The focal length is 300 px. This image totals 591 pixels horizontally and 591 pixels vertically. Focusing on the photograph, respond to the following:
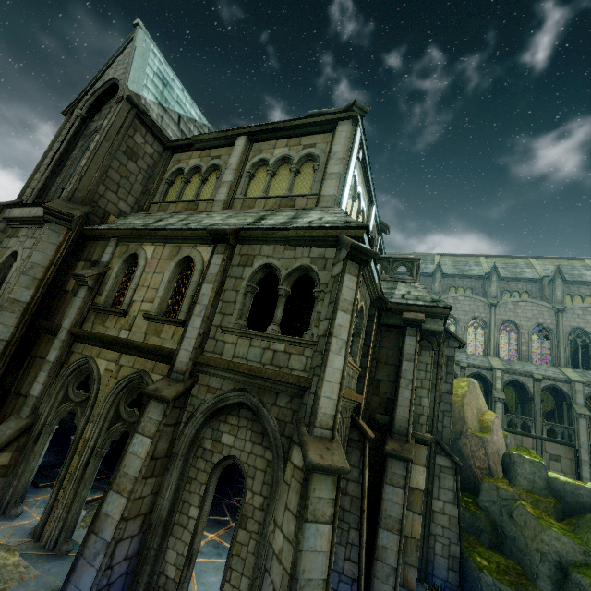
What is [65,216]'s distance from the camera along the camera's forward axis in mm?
9750

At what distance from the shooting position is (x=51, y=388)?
8570 millimetres

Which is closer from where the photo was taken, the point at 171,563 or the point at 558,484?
the point at 171,563

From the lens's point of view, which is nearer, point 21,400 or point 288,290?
point 288,290

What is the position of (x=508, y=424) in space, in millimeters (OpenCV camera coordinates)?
(31266, 18922, 43406)

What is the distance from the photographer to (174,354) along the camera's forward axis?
24.0 feet

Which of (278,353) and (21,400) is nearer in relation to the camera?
(278,353)

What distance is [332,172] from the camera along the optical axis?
375 inches

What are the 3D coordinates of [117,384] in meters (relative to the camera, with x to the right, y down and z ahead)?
(-4.70, 2.36, 7.81)

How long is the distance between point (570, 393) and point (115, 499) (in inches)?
1408

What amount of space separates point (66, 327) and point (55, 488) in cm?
434

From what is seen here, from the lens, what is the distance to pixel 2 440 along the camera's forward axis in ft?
25.3

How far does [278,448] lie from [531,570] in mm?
8775

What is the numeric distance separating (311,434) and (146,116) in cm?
1402

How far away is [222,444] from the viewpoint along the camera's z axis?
6.59 m

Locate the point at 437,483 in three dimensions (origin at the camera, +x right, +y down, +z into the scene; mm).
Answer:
(4842, 6419, 10094)

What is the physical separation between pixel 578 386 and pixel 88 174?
38423 millimetres

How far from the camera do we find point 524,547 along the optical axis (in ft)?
28.8

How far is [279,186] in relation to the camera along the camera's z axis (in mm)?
23891

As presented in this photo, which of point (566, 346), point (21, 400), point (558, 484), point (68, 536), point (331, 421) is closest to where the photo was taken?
point (331, 421)

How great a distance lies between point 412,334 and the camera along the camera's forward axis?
402 inches

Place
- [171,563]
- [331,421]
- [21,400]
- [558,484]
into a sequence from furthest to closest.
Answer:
[558,484] → [21,400] → [171,563] → [331,421]

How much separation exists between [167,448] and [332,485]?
3.73 meters
